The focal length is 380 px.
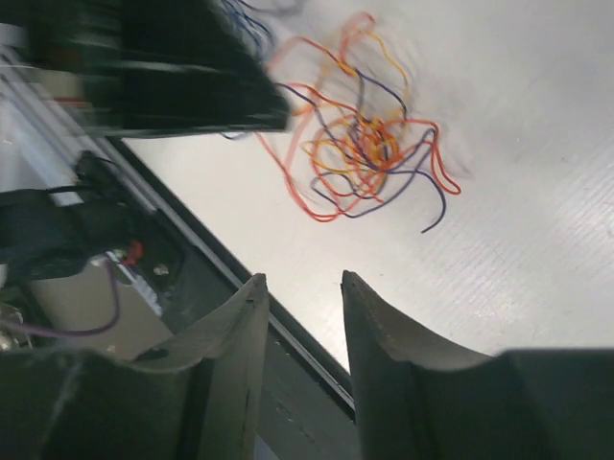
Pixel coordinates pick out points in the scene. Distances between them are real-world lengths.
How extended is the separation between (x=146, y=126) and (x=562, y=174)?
22.2 centimetres

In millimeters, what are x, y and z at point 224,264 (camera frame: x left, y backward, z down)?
(86, -388, 31)

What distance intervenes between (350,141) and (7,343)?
2.572 ft

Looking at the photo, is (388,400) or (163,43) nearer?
(388,400)

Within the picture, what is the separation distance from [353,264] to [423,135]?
4.48 inches

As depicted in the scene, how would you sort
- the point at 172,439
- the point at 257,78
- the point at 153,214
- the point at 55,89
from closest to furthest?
the point at 172,439 < the point at 55,89 < the point at 257,78 < the point at 153,214

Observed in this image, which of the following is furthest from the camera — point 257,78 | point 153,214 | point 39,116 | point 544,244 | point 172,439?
point 39,116

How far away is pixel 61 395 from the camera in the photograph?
1.24 inches

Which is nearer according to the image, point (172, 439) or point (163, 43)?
point (172, 439)

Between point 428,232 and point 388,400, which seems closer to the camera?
point 388,400

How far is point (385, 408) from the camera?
0.070 m

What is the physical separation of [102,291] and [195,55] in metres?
0.504

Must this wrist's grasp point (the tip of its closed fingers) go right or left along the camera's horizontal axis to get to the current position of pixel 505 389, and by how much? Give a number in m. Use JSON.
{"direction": "right", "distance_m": 0.019}

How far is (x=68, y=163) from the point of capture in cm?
49.0

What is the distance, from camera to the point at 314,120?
0.289 meters

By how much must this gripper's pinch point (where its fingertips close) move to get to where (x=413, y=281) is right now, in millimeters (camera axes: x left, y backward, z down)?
(-81, -133, 17)

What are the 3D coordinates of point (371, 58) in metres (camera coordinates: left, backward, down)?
(-0.043, -0.254, -0.120)

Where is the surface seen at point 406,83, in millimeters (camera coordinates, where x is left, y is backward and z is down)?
(-65, -247, -100)

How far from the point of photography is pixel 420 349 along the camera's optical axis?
7.4cm

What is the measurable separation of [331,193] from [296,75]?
9.4 centimetres

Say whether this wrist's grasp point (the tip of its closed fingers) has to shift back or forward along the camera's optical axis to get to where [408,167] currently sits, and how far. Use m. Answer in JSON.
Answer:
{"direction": "forward", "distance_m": 0.112}

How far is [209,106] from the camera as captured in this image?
0.141 metres

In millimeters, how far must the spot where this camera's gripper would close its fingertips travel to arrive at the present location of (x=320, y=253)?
171

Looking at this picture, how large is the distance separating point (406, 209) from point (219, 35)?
0.179m

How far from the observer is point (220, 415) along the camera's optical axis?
0.069 metres

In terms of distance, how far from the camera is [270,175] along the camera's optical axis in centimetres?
32.6

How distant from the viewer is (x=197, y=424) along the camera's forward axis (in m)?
0.058
